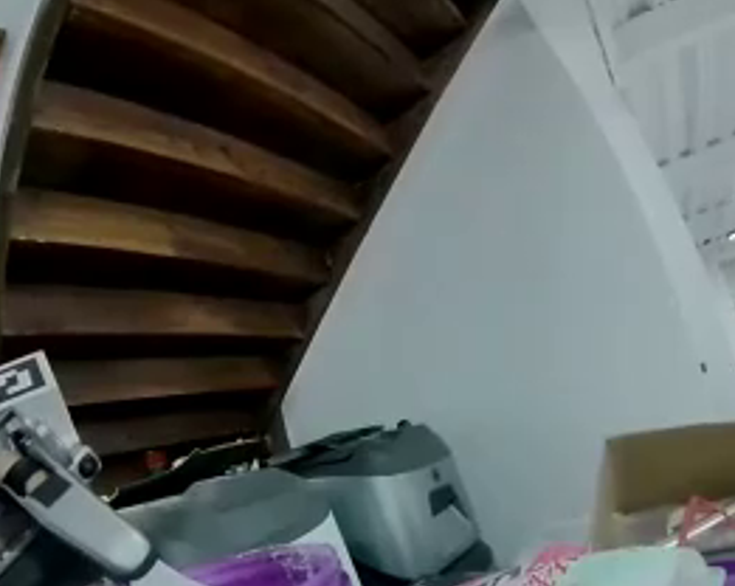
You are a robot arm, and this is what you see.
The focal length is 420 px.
Given 0.9 m, is point column 606, row 161 nearer the camera than that? Answer: No
Is point column 195, row 238 or point column 322, row 539 the nearer one? Answer: Point column 322, row 539
Taking point column 505, row 198 as the reference, how far behind it is point column 285, row 440 in depth? Answer: About 0.47 m
Find the depth of point column 370, row 43. Answer: About 1.36 m
What's the depth to point column 477, row 43? Answer: About 1.58 m
Could you work out the distance between point column 606, row 161 and point column 477, row 43? Answer: About 0.68 m
